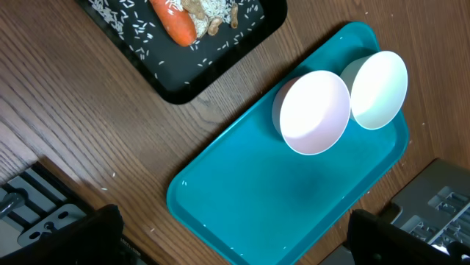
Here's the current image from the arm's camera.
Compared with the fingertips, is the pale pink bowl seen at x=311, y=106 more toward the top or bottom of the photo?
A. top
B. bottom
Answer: A. top
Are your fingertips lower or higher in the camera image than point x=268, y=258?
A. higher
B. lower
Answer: A. higher
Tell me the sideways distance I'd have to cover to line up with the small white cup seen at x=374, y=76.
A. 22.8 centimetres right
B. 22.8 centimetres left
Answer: A. 22.8 centimetres right
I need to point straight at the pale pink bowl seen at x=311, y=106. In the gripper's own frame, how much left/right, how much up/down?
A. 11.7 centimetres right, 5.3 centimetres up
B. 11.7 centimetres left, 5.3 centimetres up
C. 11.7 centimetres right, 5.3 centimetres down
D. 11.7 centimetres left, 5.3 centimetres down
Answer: C. 11.7 centimetres right, 5.3 centimetres down
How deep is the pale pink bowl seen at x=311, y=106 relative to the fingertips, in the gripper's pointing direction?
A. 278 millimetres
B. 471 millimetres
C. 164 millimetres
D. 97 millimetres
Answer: A. 278 millimetres
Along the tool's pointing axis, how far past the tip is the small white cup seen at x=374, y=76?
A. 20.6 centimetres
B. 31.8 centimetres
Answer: B. 31.8 centimetres
